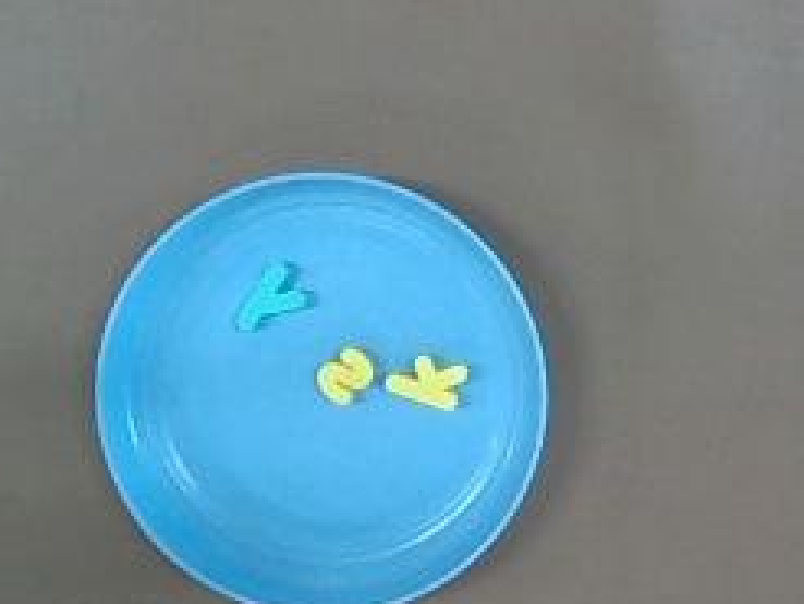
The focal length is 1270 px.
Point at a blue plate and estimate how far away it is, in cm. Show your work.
Location: (308, 488)
Endpoints: (96, 395), (547, 395)
Span in pixels = 547 - 96 = 451 px
True span: about 19.9 cm
Depth = focal length * true span / span in pixels = 1270 * 19.9 / 451 = 56.0 cm
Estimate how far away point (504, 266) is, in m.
0.577
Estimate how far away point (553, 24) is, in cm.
57.0
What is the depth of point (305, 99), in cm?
57.1
